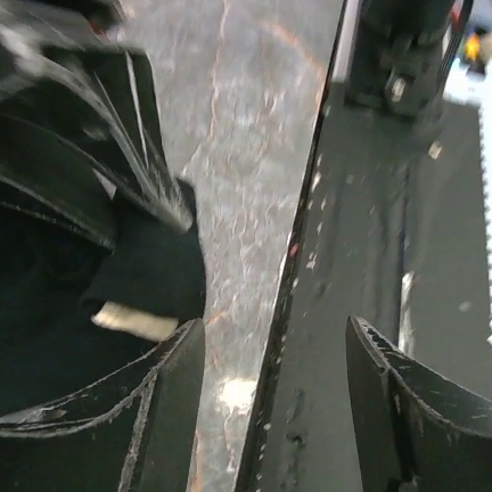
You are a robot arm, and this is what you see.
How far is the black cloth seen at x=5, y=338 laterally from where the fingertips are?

left by 12.1 centimeters

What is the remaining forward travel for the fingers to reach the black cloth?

2.3 centimeters

